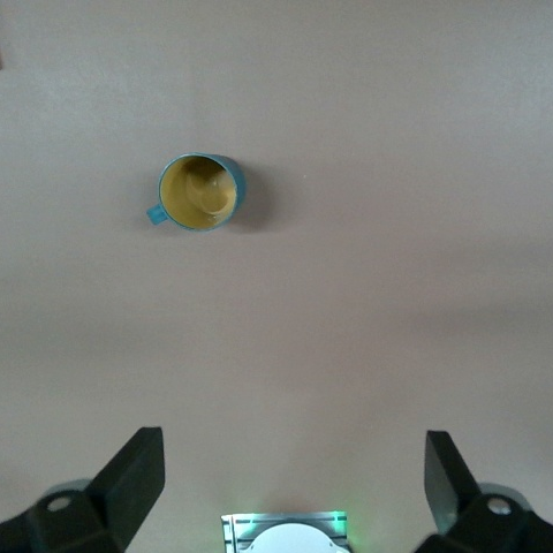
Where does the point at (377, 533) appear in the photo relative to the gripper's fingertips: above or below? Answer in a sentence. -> In the photo, the point at (377, 533) is below the gripper's fingertips.
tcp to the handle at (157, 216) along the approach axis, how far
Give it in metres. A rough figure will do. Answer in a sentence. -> Measured along the approach axis, the fingertips are short of the handle at (157, 216) by 0.36 m.
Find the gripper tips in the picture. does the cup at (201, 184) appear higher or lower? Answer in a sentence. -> In the picture, the cup at (201, 184) appears higher than the gripper tips.
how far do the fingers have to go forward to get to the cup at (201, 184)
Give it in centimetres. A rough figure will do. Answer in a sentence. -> The cup at (201, 184) lies ahead of the gripper tips, along the gripper axis, by 41 cm.
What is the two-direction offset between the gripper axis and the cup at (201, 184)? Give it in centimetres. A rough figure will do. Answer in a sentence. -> To line the gripper up with the cup at (201, 184) in its own frame, it should move 14 cm left and 13 cm up.
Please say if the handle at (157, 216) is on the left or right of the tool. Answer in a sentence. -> The side of the gripper that the handle at (157, 216) is on is the left.
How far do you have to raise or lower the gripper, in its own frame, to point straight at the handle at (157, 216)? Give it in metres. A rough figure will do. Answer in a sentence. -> The TCP, moving up or down in the tool frame to center on the handle at (157, 216), needs to go 0.09 m up.
